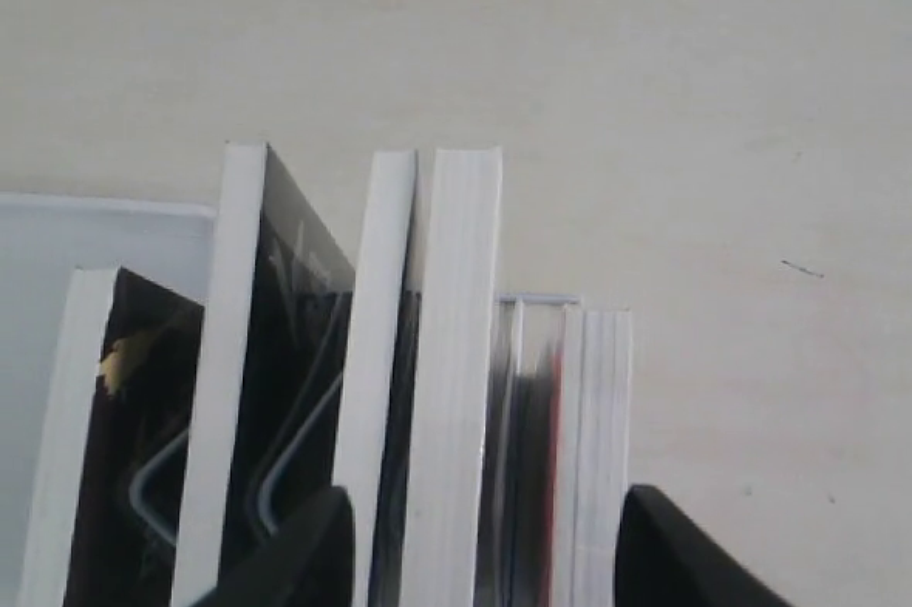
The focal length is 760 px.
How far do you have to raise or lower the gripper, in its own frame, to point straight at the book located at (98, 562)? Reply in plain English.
Viewed through the wrist-mounted camera, the book located at (98, 562) is displaced vertically from the gripper's boresight by 51 millimeters down.
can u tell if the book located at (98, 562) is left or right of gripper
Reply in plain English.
The side of the gripper that the book located at (98, 562) is on is the left.
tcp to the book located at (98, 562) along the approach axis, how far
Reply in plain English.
Along where the gripper points, the separation between its tips and the book located at (98, 562) is 64 millimeters.
